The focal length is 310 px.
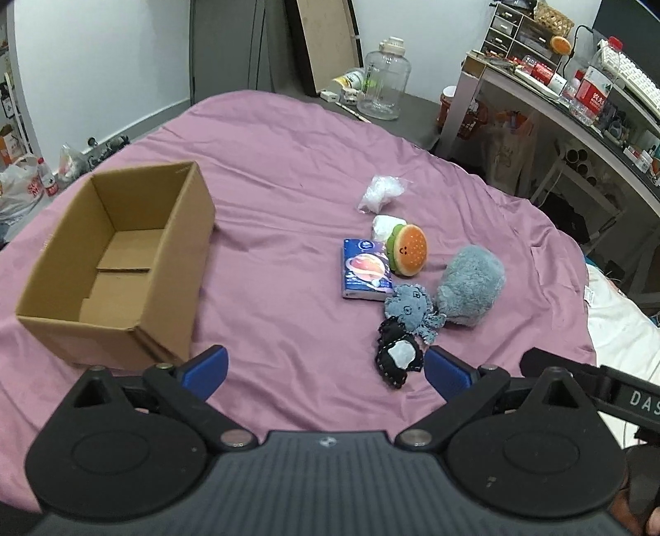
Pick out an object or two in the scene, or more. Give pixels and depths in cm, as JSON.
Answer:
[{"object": "cardboard box", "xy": [120, 256], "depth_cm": 32.0}, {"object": "grey plush", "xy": [470, 285], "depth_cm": 29.9}, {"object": "black patch toy", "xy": [398, 357], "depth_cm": 27.9}, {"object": "tissue pack", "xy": [365, 270], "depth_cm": 32.5}, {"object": "purple bedspread", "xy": [289, 173], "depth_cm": 45.6}, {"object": "small blue octopus", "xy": [413, 307], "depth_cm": 31.2}]

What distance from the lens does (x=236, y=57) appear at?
1.146m

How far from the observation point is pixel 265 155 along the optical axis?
1.569 ft

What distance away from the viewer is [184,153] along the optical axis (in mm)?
456

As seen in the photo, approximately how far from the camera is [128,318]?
27.4 cm

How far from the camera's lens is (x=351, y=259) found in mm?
333

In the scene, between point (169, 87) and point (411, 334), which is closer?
point (411, 334)

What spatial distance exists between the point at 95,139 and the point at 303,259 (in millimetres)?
1433

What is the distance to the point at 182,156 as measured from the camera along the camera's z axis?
1.479 feet

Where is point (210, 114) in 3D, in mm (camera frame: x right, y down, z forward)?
(-245, -337, 547)

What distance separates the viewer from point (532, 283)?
398 millimetres

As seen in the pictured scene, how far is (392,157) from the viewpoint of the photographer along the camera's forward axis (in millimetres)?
518

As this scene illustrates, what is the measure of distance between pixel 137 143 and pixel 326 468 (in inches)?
24.59

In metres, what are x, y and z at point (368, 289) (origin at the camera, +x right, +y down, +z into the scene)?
(0.042, 0.015, 0.313)

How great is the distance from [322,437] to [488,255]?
1.029 ft

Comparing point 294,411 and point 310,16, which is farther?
point 310,16

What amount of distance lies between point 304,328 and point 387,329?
81mm

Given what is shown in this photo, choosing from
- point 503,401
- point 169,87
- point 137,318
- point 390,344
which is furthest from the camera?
point 169,87
